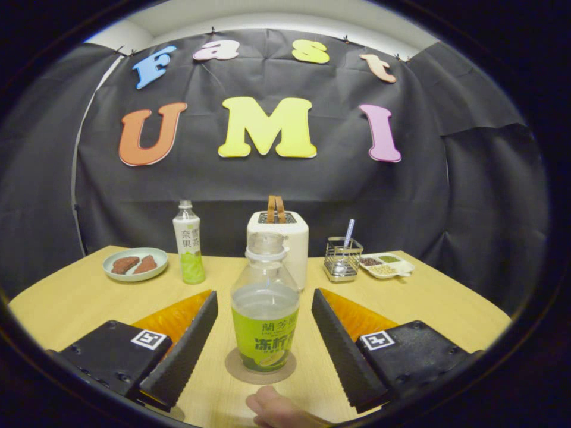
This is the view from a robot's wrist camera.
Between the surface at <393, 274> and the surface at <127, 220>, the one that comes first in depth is the surface at <393, 274>.
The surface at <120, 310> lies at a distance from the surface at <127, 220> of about 0.49 m.
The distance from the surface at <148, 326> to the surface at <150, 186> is 0.67 m.
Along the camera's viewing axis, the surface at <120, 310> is 0.22 m out.
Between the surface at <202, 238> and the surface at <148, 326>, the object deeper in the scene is the surface at <202, 238>.
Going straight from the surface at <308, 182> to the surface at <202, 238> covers 0.43 m.
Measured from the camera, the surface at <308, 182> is 0.65 m away.
